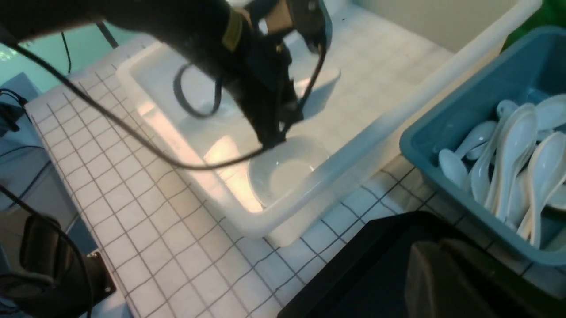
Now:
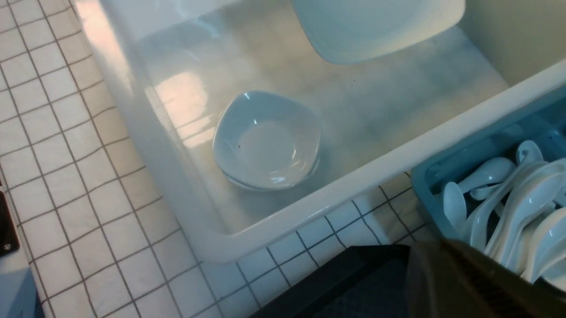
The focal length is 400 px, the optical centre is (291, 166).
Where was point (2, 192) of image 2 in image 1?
[99, 252]
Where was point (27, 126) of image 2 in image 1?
[109, 201]
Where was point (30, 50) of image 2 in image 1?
[104, 150]
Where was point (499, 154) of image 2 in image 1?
[483, 119]
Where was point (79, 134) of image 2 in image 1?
[148, 196]
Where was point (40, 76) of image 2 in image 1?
[114, 165]
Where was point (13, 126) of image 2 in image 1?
[100, 204]
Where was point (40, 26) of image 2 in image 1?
[109, 133]
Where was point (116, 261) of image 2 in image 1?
[190, 280]
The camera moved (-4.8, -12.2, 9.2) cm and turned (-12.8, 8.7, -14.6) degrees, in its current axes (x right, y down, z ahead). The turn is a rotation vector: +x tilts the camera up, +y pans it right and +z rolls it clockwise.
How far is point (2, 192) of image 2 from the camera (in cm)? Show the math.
In image 1: (99, 252)
Lens distortion: small
With the camera's turn undone = (99, 252) rotated by (12.8, -8.7, 14.6) degrees = (15, 103)
Shift in y = 103 - 192 = -89 px
Pixels from centre = 103 - 166 = -63 px
Depth = (focal length * move down - pixels from centre * move ahead) / shift = (400 * (-12.2) - (-63) * 9.2) / (-89) = (-4880 - (-579.6)) / (-89) = -4300.4 / (-89) = 48.3 cm
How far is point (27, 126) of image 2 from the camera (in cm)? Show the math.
In image 1: (109, 201)
Lens distortion: small
With the camera's turn undone = (109, 201) rotated by (12.8, -8.7, 14.6) degrees = (34, 50)
Shift in y = 50 - 126 = -76 px
Pixels from centre = 50 - 166 = -116 px
Depth = (focal length * move down - pixels from centre * move ahead) / shift = (400 * (-12.2) - (-116) * 9.2) / (-76) = (-4880 - (-1067.2)) / (-76) = -3812.8 / (-76) = 50.2 cm
